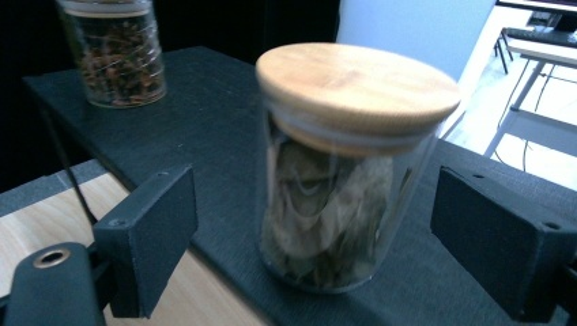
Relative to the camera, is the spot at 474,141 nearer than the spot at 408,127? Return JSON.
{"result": false}
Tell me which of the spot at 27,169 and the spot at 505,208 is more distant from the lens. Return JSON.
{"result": "spot at 27,169"}
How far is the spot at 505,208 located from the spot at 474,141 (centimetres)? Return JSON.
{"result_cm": 223.2}
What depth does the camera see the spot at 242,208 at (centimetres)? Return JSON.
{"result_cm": 16.1}
